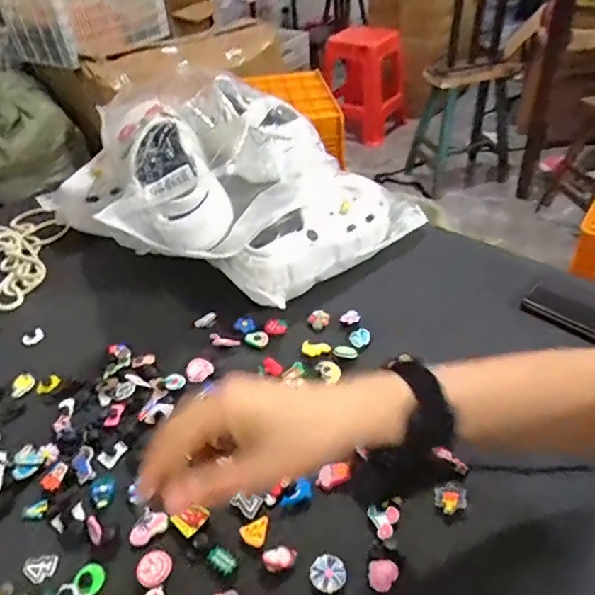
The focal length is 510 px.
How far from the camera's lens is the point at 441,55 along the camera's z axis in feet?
6.979

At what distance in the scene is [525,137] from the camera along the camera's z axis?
7.510 feet

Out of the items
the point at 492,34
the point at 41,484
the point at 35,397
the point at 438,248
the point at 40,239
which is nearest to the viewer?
the point at 41,484

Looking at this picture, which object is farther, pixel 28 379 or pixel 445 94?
pixel 445 94

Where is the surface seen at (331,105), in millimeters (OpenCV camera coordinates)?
(96, -547, 1464)

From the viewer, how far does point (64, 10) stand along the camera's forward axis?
2120 mm

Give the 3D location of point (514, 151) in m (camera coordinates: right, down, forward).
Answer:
(1.011, -0.681, 2.387)

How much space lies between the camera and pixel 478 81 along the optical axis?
2.077m

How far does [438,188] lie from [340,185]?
6.484 ft

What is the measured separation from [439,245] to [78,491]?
51.1cm

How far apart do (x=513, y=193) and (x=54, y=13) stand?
79.71 inches

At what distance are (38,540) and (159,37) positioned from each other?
265.5 cm

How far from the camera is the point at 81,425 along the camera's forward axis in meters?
0.516

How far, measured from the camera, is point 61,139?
225.1 centimetres

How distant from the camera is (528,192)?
2.153m

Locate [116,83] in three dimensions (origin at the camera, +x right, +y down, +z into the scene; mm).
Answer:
(-685, -812, 1941)

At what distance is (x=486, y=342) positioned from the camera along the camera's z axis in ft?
2.261

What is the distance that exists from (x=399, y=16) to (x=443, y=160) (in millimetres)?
711

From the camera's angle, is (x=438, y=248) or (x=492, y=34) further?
(x=492, y=34)

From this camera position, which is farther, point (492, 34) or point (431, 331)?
point (492, 34)

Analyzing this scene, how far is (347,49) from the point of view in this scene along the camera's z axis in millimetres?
2524

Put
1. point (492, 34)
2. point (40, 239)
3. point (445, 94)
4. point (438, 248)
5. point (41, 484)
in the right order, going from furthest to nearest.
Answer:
point (492, 34), point (445, 94), point (40, 239), point (438, 248), point (41, 484)

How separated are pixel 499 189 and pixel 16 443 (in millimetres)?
1996
